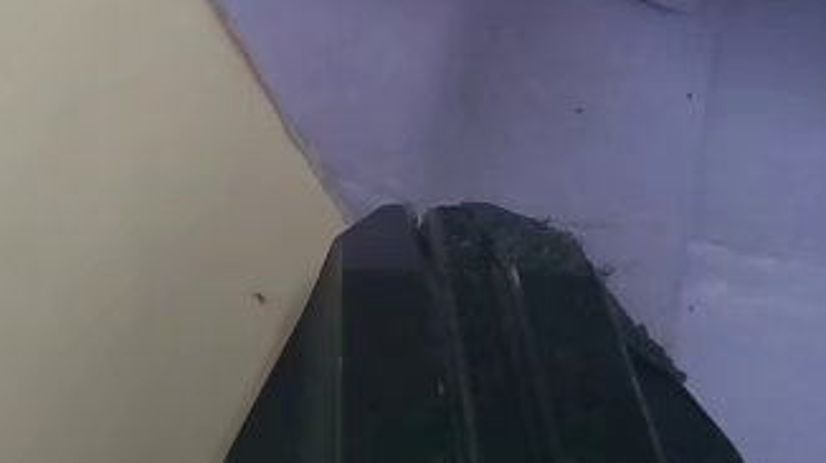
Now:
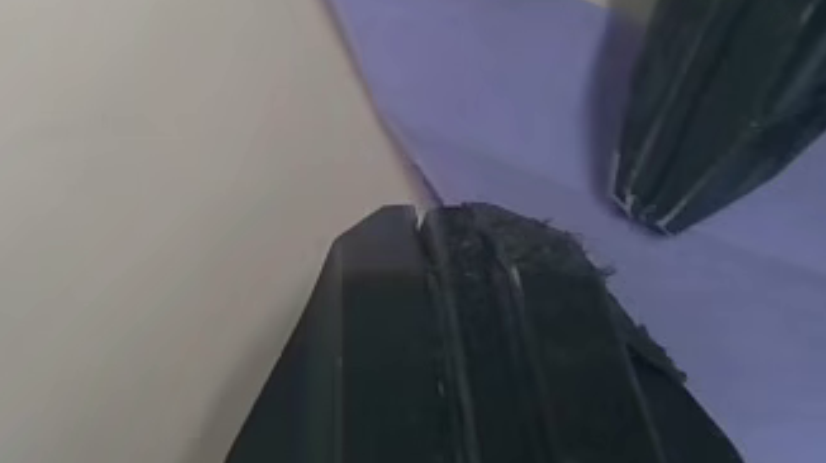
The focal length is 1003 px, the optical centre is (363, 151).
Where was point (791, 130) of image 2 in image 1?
moved
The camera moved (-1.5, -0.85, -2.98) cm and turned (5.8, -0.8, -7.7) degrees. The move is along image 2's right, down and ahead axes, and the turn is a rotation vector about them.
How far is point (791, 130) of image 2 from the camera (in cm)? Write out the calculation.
In image 1: it moved, so can't triangulate
Depth ~ 11.3 cm
